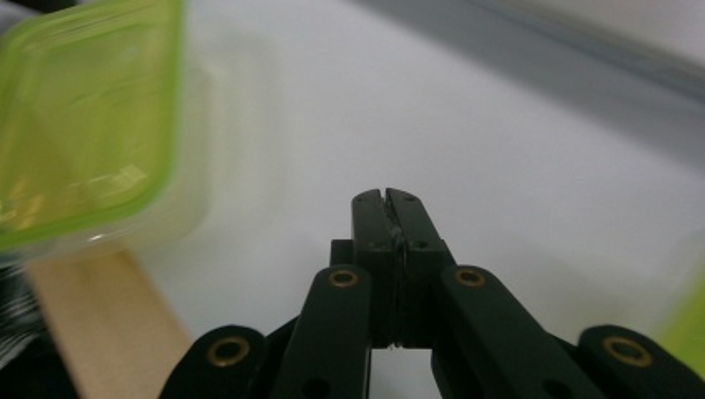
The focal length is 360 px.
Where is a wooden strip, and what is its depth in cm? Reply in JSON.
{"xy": [123, 341], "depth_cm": 17.2}
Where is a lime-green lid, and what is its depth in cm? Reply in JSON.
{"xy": [88, 57], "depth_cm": 19.8}
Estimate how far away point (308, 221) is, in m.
0.18
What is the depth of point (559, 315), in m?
0.14
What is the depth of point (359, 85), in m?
0.21
